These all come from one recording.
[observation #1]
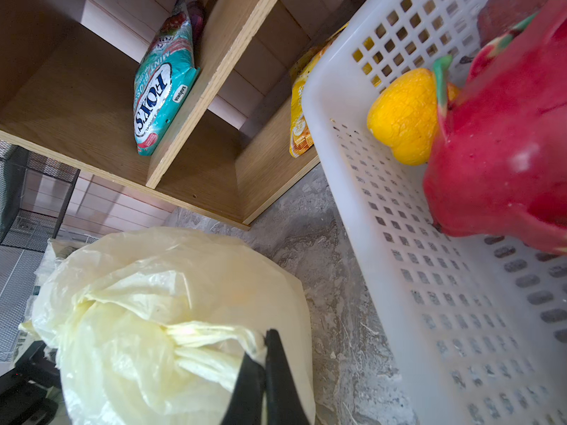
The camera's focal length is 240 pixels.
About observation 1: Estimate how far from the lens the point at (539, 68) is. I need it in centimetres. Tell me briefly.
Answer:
It's roughly 11 cm from the lens.
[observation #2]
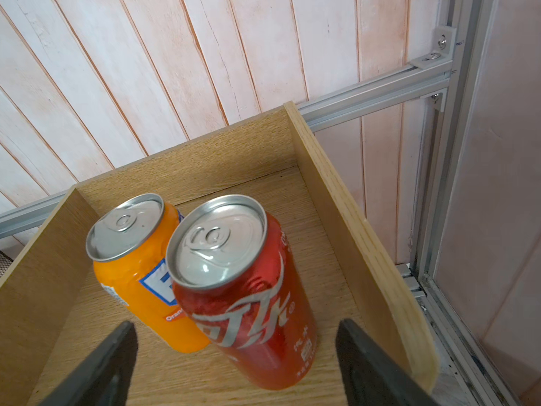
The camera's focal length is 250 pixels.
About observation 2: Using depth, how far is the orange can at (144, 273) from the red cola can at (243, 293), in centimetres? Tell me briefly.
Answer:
Roughly 7 cm in a straight line.
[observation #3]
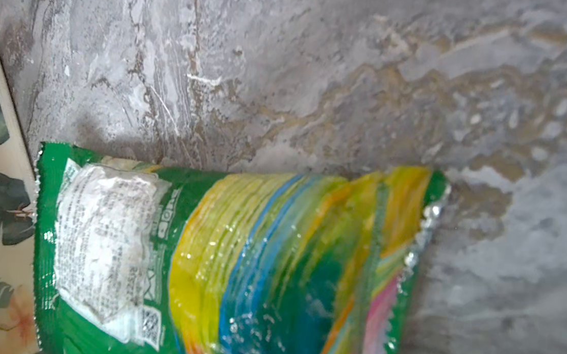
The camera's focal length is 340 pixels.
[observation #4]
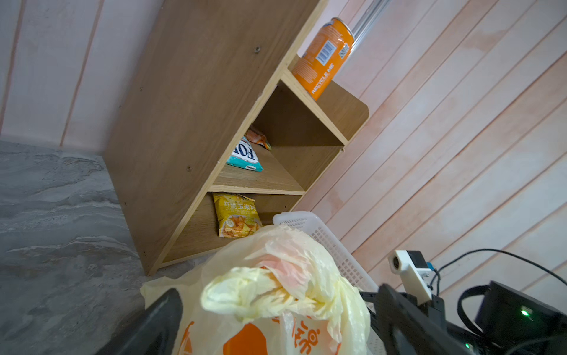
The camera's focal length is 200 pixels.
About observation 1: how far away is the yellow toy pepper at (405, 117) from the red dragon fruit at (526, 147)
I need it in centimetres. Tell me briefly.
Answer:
Somewhere around 8 cm.
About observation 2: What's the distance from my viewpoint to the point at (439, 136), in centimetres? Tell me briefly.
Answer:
Somewhere near 37 cm.
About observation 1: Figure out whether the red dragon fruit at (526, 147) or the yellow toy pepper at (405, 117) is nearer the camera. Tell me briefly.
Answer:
The closer one is the red dragon fruit.
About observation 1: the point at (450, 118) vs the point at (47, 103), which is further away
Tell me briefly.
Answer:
the point at (47, 103)
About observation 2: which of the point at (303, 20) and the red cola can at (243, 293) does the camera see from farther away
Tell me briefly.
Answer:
Looks like the point at (303, 20).
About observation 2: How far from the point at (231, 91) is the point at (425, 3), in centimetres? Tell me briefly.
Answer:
That's roughly 24 cm.
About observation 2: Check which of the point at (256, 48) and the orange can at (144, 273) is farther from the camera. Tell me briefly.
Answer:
Farther: the point at (256, 48)
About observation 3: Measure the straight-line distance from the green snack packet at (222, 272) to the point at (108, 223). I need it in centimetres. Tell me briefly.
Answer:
Straight line: 5 cm.
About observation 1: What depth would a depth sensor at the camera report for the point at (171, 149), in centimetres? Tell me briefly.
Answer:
About 25 cm from the camera.
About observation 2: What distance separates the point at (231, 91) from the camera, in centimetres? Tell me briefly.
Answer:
It's roughly 33 cm from the lens.
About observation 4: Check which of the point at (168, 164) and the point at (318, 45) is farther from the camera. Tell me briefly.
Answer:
The point at (318, 45) is further.
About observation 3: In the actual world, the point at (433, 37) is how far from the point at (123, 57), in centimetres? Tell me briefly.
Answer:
I'd say 12 cm.
